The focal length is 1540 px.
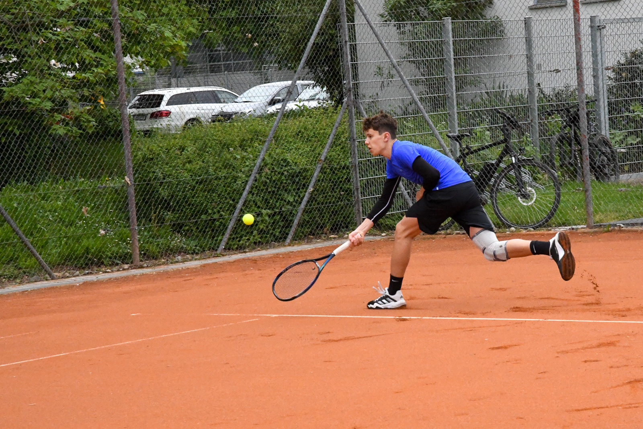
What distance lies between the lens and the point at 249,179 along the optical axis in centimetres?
1870

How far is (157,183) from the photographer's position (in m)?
18.6

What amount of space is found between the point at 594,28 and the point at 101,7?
7111 millimetres

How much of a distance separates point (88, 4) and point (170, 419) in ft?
38.6

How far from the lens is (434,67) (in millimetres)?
20422

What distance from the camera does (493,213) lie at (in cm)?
1958

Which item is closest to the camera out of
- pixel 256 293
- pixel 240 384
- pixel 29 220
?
pixel 240 384

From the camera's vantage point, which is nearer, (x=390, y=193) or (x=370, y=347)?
(x=370, y=347)

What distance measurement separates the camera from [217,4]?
2458cm

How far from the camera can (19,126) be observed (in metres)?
17.3

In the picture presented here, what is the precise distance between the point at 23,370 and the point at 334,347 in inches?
80.9

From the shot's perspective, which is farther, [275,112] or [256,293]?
[275,112]

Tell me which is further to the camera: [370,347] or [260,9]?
[260,9]

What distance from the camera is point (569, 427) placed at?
6.50 meters

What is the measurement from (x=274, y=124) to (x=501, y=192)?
114 inches

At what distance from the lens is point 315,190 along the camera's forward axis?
794 inches

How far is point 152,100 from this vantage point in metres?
21.5

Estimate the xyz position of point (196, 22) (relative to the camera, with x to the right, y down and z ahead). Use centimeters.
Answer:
(-197, -303, 2436)

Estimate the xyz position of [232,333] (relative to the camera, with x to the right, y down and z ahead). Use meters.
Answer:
(-0.64, 0.86, 11.22)

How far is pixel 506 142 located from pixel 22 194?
5.84 m

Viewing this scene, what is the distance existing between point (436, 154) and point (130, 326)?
9.15 ft

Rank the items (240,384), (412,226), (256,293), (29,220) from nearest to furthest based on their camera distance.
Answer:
(240,384), (412,226), (256,293), (29,220)

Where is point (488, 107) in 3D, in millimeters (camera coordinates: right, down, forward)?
(2243, -1438, 20687)
